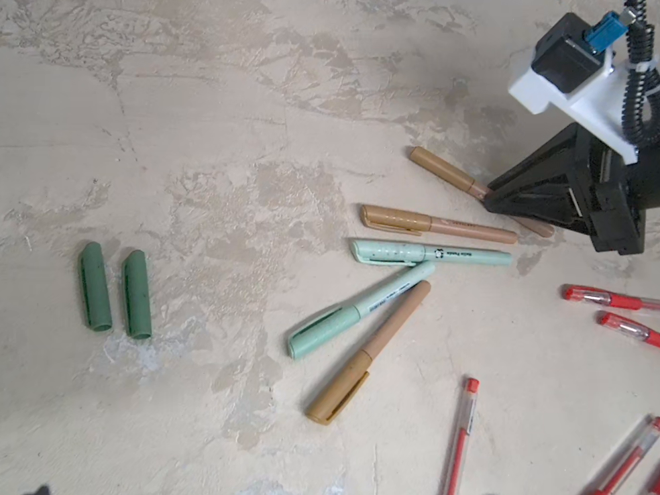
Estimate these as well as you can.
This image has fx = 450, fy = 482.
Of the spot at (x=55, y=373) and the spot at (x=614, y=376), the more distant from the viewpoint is the spot at (x=614, y=376).
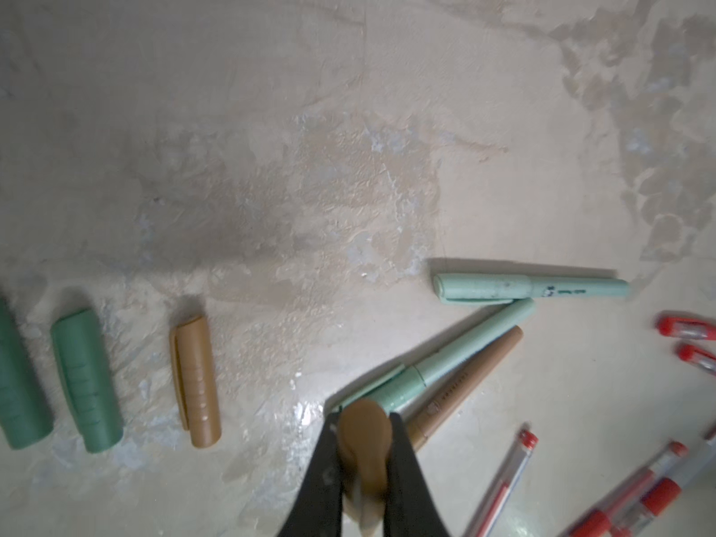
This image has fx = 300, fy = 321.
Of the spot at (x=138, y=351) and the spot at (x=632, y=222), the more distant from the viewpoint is the spot at (x=632, y=222).
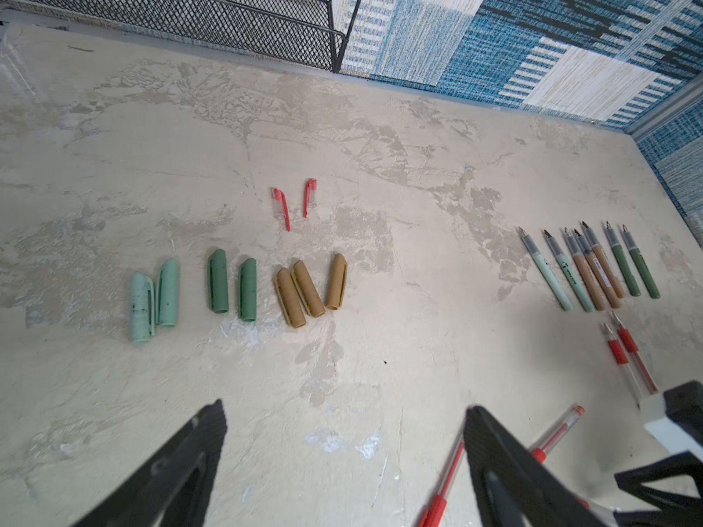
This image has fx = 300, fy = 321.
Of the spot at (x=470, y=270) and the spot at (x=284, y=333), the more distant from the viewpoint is the spot at (x=470, y=270).
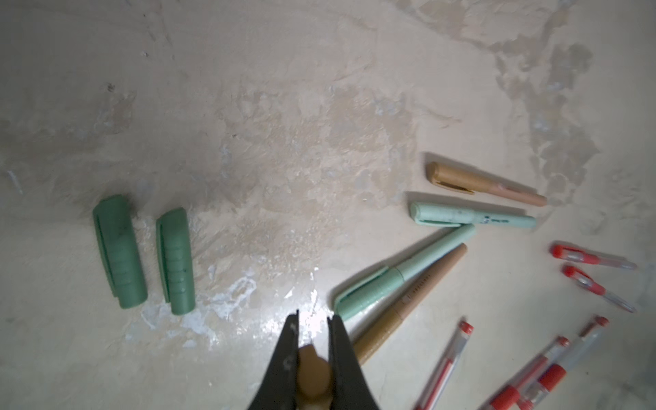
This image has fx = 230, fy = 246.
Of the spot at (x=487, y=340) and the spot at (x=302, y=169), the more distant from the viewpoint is the spot at (x=487, y=340).
